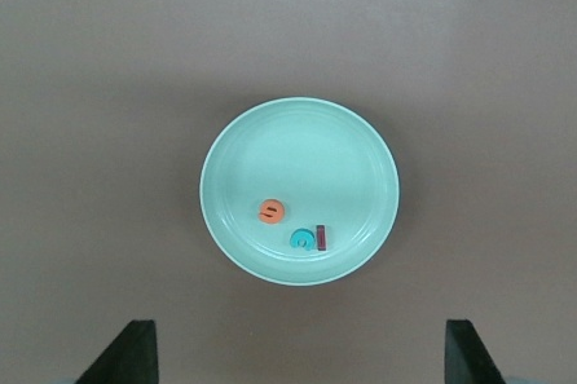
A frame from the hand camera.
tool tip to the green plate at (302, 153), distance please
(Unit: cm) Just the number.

35.2

